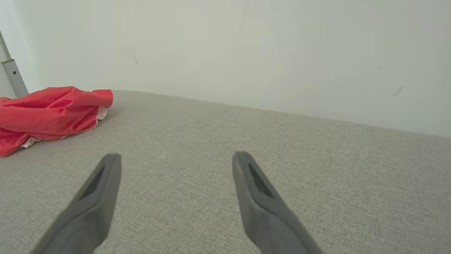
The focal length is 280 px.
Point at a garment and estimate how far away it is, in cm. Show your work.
Position in the image: (41, 118)
Edges: (28, 94), (43, 141)
Apparent span = √((43 - 28)² + (141 - 94)²) = 49 px
Actual span ≈ 7.1 cm
Depth = focal length · actual span / apparent span = 280 · 7.1 / 49 = 40.6 cm
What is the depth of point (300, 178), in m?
0.260
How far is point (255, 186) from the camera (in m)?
0.091
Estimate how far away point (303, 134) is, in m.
0.333
